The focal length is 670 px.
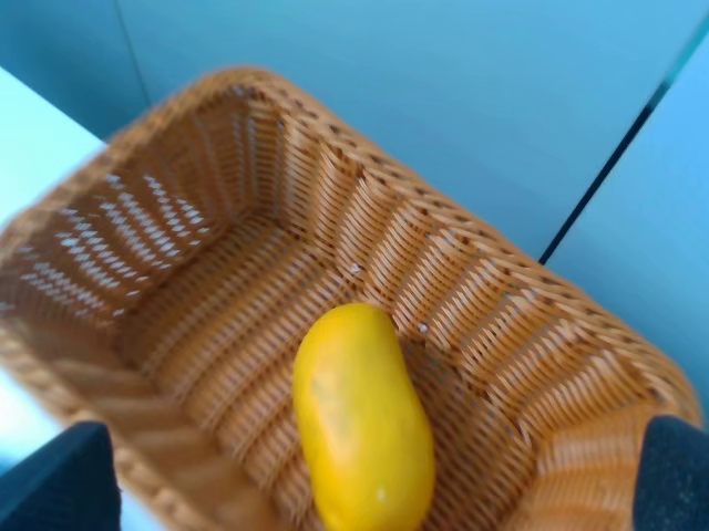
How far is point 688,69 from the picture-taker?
0.943 ft

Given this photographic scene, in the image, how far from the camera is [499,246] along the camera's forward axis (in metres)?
0.295

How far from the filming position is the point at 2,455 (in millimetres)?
304

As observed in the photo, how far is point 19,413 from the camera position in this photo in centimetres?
31.0

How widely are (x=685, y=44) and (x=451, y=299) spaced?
14.7 cm

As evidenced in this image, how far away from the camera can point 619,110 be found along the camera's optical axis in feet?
1.062

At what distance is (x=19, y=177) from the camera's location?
0.368 meters

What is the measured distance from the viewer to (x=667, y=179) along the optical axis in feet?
1.091

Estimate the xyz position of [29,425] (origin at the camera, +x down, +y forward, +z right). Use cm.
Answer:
(7.2, 30.9, -14.8)

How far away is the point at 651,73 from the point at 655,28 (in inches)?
0.81

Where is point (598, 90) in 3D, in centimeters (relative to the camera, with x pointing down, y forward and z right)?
(-8.4, 32.3, 11.5)

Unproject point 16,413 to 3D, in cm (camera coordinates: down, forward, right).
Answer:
(6.7, 31.0, -15.5)

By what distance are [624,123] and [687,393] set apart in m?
0.131

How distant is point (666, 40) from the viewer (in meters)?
0.286

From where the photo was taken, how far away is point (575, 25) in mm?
309

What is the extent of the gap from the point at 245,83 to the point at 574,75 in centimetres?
15.7
